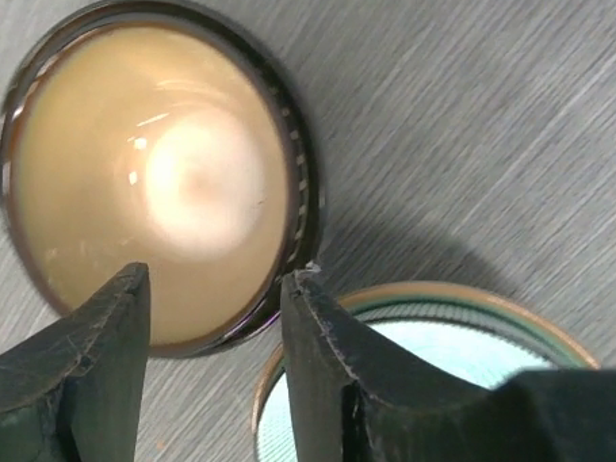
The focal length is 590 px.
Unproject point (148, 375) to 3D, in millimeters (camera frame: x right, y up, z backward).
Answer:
(-81, -73, -288)

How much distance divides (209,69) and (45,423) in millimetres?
149

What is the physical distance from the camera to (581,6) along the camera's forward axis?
213 millimetres

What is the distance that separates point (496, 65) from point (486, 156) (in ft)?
0.109

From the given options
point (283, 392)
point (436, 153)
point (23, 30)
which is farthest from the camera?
point (23, 30)

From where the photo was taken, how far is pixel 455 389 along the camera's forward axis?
77 millimetres

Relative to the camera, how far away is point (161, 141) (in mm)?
223

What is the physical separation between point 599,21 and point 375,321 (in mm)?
132

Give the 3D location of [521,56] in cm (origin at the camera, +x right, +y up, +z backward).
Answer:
(7.6, 6.3, -22.0)

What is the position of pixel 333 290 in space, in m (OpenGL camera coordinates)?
(0.010, -0.025, -0.255)

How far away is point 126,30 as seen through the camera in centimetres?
17.9

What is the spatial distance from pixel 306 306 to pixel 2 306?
0.821 ft

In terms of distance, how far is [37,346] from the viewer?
88 mm

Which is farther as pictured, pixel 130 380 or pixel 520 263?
pixel 520 263

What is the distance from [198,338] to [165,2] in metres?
0.105

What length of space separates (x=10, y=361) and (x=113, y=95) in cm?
13.6

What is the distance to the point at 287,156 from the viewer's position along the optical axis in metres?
0.168

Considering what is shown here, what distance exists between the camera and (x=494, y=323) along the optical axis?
0.560 feet

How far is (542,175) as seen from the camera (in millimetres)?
229

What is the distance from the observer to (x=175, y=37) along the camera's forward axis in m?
0.177

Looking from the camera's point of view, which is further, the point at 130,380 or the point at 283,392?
the point at 283,392

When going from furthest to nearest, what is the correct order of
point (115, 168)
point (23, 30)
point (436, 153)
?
point (23, 30), point (436, 153), point (115, 168)

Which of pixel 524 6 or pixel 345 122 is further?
pixel 345 122
